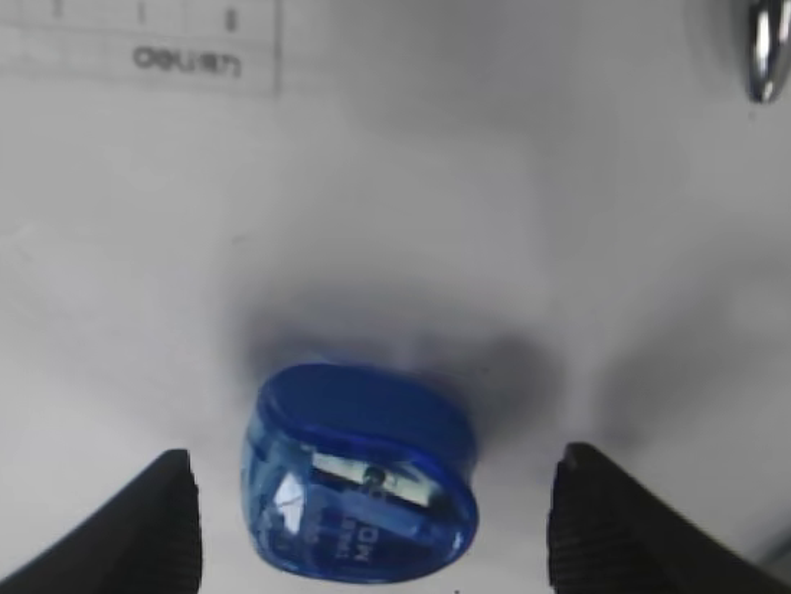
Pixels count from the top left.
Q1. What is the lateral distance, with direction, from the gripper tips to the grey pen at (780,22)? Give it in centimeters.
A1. 4.6cm right

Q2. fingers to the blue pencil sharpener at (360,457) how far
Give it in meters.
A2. about 0.010m

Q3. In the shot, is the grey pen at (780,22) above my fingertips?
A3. yes

